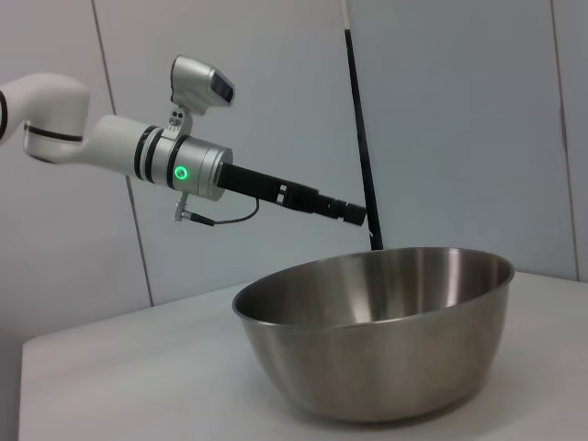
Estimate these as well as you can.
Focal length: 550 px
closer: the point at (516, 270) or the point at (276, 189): the point at (276, 189)
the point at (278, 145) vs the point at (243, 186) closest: the point at (243, 186)
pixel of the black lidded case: not in frame
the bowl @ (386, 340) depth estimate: 36.1 centimetres
